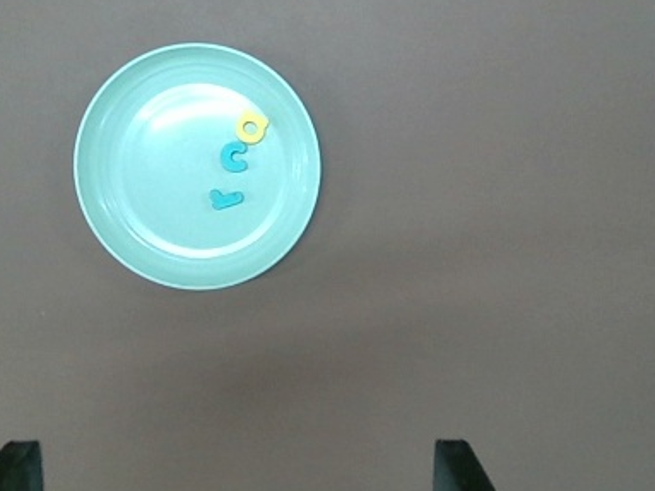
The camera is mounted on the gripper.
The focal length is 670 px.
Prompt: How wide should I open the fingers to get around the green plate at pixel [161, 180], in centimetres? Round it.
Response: 20

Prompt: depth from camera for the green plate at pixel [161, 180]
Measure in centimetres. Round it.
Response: 55

